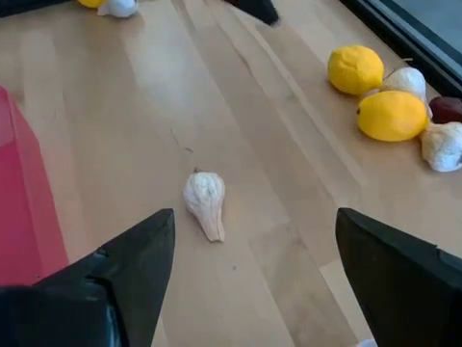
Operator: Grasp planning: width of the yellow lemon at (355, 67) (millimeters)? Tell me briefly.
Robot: 58 millimeters or so.
